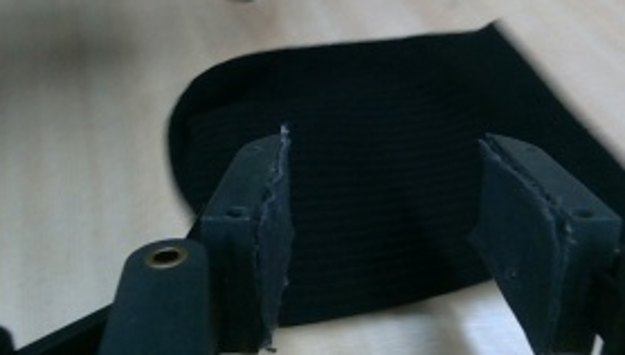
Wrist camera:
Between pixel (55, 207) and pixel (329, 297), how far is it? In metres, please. 0.100 m
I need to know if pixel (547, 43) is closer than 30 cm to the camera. Yes
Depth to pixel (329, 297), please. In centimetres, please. 14.1 cm
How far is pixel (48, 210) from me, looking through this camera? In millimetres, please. 172 mm
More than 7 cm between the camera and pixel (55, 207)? Yes
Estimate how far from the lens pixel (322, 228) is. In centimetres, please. 14.6 cm
